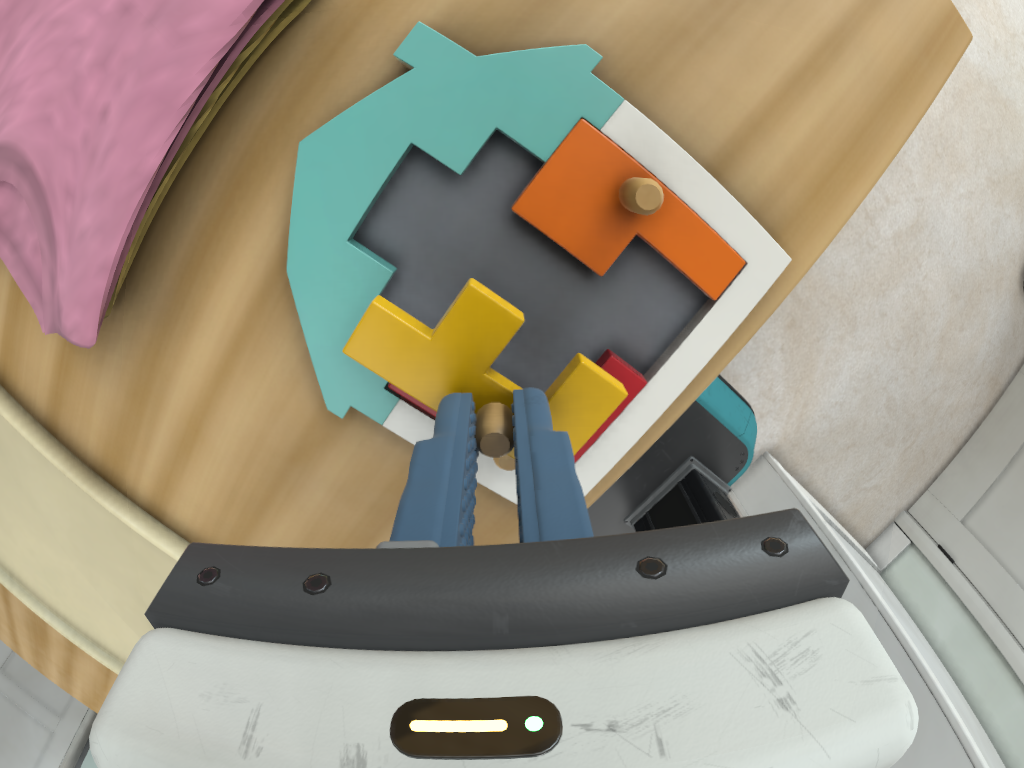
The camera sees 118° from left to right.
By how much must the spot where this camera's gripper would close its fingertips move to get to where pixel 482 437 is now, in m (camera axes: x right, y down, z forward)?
(-0.003, 0.005, -0.015)

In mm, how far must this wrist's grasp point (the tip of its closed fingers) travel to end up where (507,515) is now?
109

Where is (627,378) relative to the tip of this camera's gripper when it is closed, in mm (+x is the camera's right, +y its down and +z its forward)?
(53, -13, 39)

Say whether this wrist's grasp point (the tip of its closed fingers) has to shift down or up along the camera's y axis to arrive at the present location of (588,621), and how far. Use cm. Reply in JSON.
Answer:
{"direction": "down", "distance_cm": 2.0}

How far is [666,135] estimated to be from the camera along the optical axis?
0.534 ft

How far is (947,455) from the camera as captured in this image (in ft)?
4.058

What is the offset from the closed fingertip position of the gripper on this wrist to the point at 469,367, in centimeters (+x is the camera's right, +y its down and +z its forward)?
(-0.8, -1.6, -0.4)

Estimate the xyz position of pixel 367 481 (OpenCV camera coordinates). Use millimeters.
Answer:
(-74, 50, 245)

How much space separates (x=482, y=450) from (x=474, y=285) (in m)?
0.050

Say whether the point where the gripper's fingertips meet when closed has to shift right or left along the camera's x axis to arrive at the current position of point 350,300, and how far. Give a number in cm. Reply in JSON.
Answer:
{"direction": "left", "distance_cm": 5.8}

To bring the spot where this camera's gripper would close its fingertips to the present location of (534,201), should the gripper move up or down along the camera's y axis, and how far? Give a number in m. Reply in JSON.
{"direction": "up", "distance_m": 0.077}

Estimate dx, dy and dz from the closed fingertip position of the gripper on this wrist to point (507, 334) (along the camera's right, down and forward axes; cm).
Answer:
(0.4, -2.7, -0.8)

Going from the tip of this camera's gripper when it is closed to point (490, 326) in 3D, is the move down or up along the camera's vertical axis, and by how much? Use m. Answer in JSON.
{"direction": "up", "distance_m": 0.029}

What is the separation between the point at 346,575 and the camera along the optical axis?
7.0 cm

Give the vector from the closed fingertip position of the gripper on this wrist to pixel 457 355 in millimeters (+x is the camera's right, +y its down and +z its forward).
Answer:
(-12, -20, -6)

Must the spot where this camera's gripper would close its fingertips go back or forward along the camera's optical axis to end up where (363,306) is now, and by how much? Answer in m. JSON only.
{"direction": "forward", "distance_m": 0.024}

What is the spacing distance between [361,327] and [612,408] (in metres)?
0.088

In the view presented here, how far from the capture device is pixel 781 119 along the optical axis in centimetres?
17.6

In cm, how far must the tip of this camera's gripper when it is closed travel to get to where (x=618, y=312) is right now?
7.3

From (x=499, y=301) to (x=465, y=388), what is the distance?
3.1cm
